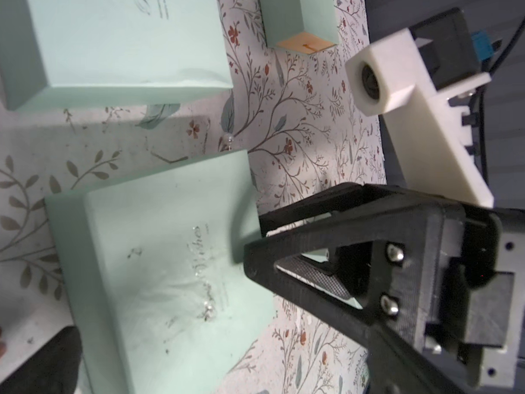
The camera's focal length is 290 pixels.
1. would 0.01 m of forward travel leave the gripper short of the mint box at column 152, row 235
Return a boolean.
True
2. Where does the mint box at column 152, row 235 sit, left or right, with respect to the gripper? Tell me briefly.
Left, that's it.
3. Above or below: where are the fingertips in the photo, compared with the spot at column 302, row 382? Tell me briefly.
In the photo, the fingertips are above the spot at column 302, row 382.
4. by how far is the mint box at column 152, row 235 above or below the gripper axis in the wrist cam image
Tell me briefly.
Approximately 0.02 m up.
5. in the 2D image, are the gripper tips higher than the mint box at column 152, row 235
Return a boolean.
False.
